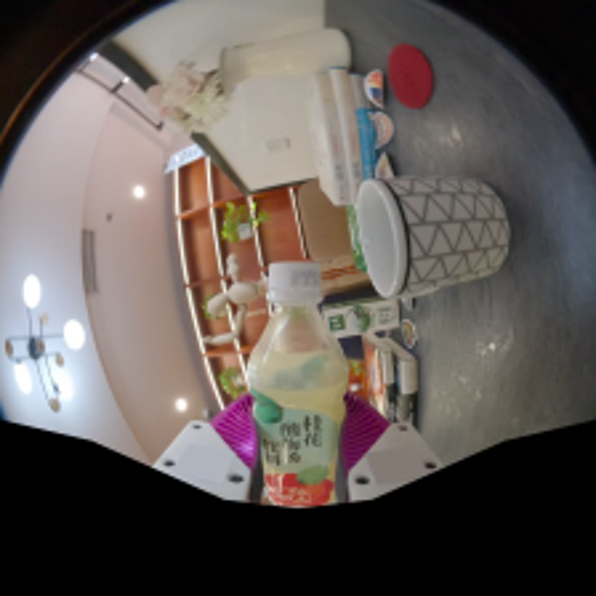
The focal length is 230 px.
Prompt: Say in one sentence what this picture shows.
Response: It shows a wide-angle view from a gripper holding a drink bottle in a room with a grey surface, a patterned bin and shelves.

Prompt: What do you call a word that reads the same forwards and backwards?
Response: It is called a palindrome.

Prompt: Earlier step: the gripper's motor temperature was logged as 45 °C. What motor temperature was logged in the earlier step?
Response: 45 °C

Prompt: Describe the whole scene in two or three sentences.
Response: A gripper with purple ribbed fingers is in front of a grey surface that holds a patterned white bin, a red disc and various boxes and packages. Behind them is a shelf unit with an orange-brown back and some green plants. The view is round and turned sideways, with ceiling lights on the left.

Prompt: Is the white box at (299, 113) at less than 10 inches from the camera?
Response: No.

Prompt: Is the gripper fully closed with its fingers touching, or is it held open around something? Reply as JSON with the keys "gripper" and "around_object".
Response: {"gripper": "open", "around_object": true}

